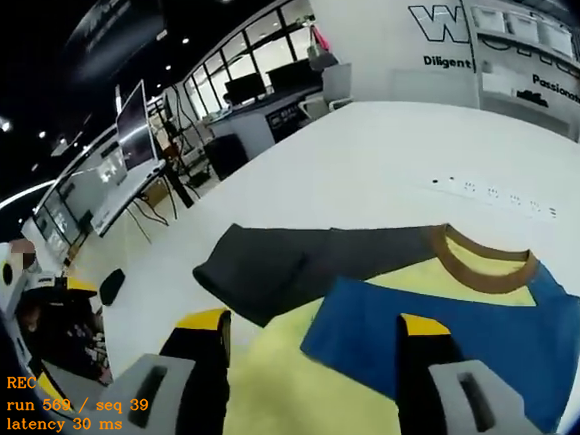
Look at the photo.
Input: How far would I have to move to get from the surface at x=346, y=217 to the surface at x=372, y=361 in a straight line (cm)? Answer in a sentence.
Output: I get 18.9 centimetres.
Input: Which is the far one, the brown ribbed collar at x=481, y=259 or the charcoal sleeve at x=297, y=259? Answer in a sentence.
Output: That would be the charcoal sleeve.
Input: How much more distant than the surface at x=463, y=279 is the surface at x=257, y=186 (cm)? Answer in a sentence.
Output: Depth difference is 29.8 centimetres.
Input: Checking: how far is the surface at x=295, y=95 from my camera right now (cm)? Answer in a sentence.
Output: The surface at x=295, y=95 sits about 197.9 centimetres away.
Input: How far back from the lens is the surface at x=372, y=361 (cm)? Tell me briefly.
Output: Roughly 13.2 centimetres from the viewpoint.
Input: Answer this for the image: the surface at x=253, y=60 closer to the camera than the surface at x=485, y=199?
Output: No.
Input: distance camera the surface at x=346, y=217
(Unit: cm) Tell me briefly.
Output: About 27.9 centimetres from the camera.
